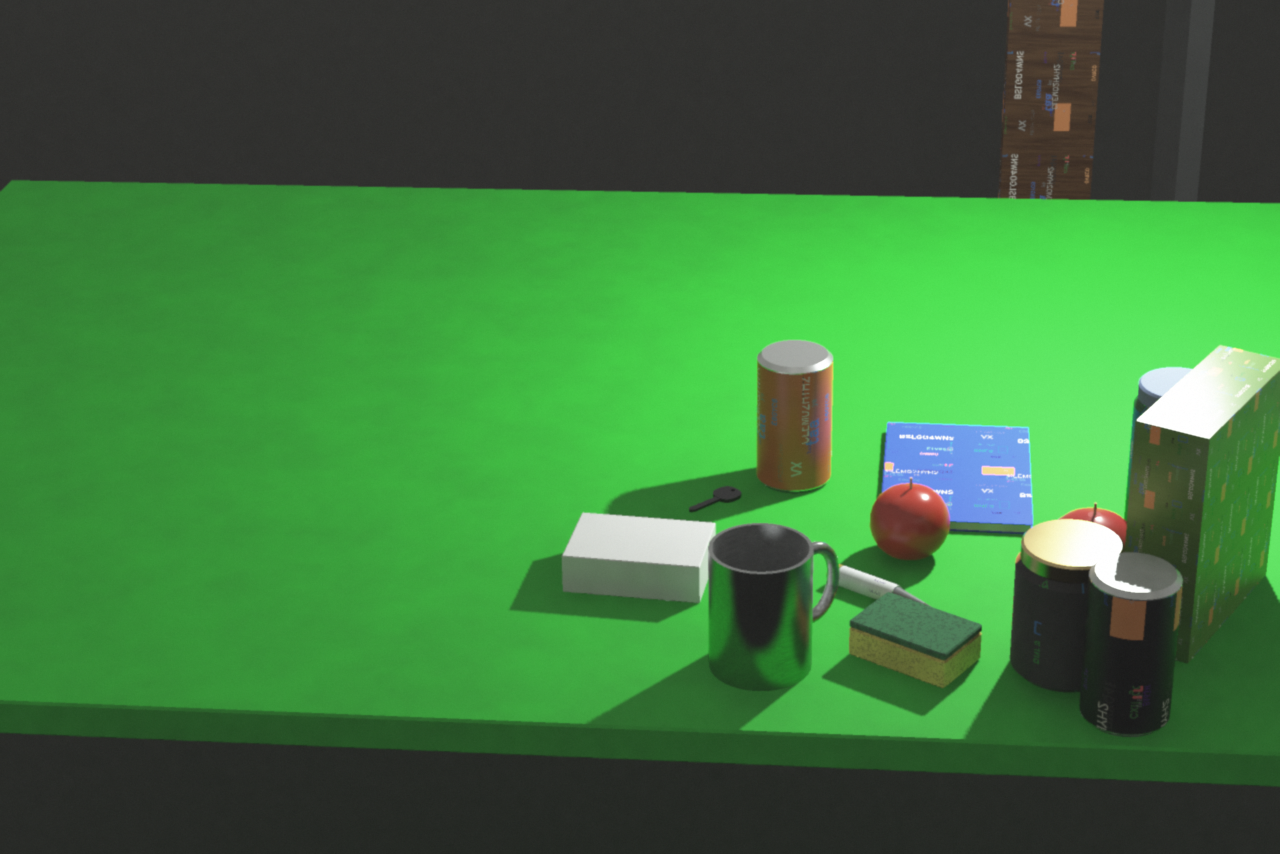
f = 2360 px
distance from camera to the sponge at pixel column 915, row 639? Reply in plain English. The camera is 179 cm from the sponge at pixel column 915, row 639.
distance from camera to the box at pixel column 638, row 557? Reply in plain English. The camera is 191 cm from the box at pixel column 638, row 557.
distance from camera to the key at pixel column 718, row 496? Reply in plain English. The camera is 207 cm from the key at pixel column 718, row 496.
